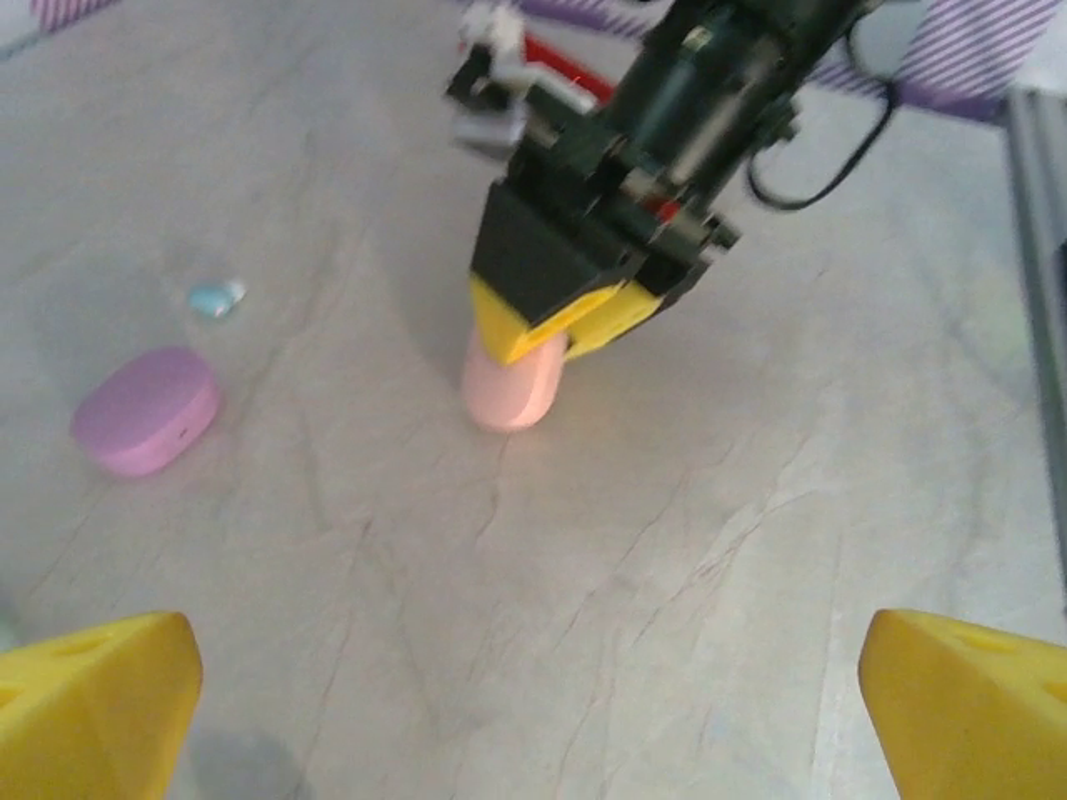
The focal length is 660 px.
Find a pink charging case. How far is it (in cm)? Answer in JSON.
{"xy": [142, 417], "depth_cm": 26.6}
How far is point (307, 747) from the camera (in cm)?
22.0
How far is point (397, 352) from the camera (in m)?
0.33
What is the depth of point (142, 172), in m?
0.40
